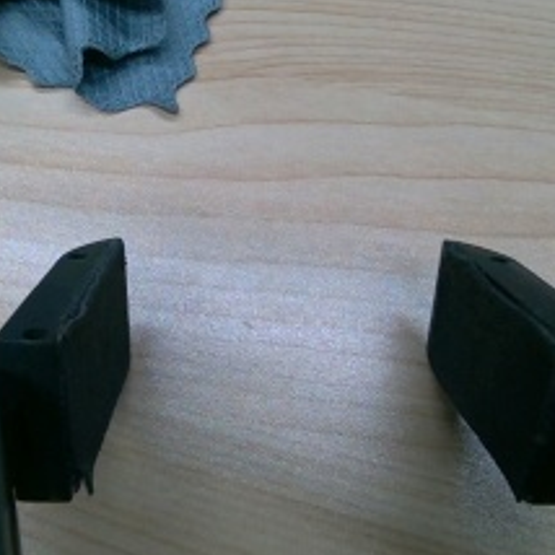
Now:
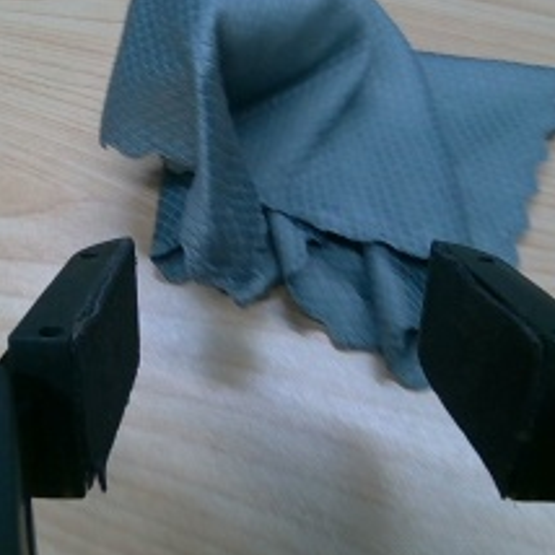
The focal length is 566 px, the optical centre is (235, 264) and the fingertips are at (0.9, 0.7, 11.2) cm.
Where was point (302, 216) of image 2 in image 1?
out of view
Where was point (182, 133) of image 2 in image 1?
out of view
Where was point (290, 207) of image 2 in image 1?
out of view
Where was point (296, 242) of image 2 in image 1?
out of view
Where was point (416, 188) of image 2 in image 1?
out of view
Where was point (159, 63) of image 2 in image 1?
out of view
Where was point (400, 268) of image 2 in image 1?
[85, 0]
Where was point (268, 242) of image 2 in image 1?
out of view
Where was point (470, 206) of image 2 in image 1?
out of view
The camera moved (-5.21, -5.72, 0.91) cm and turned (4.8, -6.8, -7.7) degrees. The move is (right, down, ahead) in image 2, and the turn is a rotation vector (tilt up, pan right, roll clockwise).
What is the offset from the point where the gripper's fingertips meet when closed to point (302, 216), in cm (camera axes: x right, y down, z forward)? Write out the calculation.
In image 1: out of view, so can't triangulate
Depth by eye ≈ 14.4 cm
Right of the camera = (x - centre x) × depth / focal length = (302 - 235) × 14.4 / 566 = 1.7 cm
Down from the camera = (y - centre y) × depth / focal length = (216 - 264) × 14.4 / 566 = -1.2 cm
Offset = (right, down, depth) - fingertips = (1.7, -1.2, 14.4) - (0.9, 0.7, 11.2) = (0.8, -1.9, 3.2) cm
Is that point where the fingertips would close? no
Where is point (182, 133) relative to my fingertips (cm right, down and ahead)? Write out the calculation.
In image 1: out of view, so can't triangulate
Depth by eye ≈ 13.7 cm
Right of the camera = (x - centre x) × depth / focal length = (182 - 235) × 13.7 / 566 = -1.3 cm
Down from the camera = (y - centre y) × depth / focal length = (133 - 264) × 13.7 / 566 = -3.2 cm
Offset = (right, down, depth) - fingertips = (-1.3, -3.2, 13.7) - (0.9, 0.7, 11.2) = (-2.2, -3.9, 2.5) cm
Is that point where the fingertips would close? no
